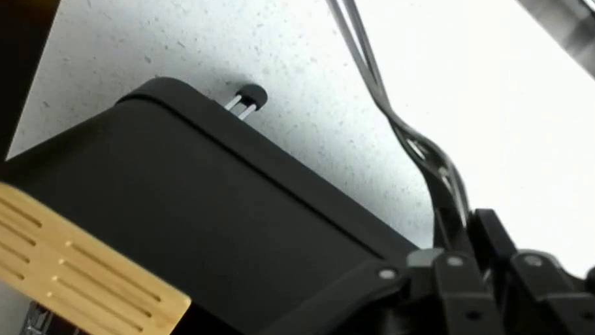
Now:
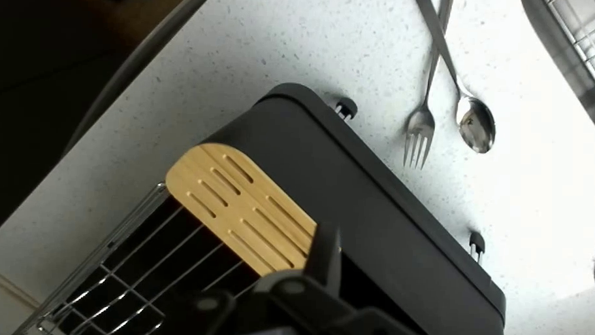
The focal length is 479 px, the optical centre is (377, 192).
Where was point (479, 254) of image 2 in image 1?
hidden
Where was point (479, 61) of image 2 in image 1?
[399, 4]
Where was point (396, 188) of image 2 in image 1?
[315, 190]
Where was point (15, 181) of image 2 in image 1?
hidden
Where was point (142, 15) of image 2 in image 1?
hidden
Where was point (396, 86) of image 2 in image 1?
[306, 57]
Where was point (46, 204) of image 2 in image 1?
out of view
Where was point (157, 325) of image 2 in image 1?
out of view
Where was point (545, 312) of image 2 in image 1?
hidden
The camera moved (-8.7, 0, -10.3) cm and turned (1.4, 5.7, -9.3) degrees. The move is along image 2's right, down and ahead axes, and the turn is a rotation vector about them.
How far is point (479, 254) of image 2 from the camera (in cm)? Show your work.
Same point in image 1: hidden, so can't triangulate
Depth by eye ≈ 49.9 cm
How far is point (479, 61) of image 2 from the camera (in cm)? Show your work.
Same point in image 1: (399, 4)
Lens distortion: small
Corrected for the turn = (399, 4) rotated by (-1.4, -5.7, 9.3) degrees = (380, 20)
Shift in x = 380 − 479 = -99 px
Pixels from centre = 380 − 377 = 3 px
Depth = (focal length × move right − pixels from centre × move ahead) ÷ shift = (479 × (-8.7) − 3 × (-10.3)) ÷ (-99) = (-4167.3 − (-30.9)) ÷ (-99) = -4136.4 ÷ (-99) = 41.8 cm
